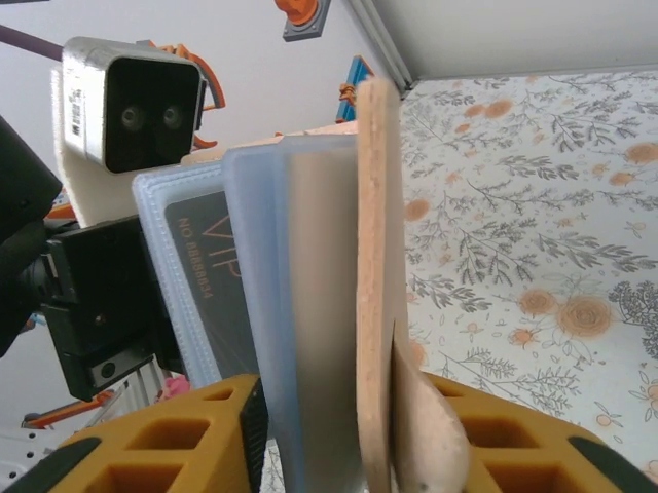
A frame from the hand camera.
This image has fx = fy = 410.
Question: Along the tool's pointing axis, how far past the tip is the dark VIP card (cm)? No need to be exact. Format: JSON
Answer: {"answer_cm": 4}

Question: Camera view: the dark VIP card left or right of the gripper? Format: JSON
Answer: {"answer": "left"}

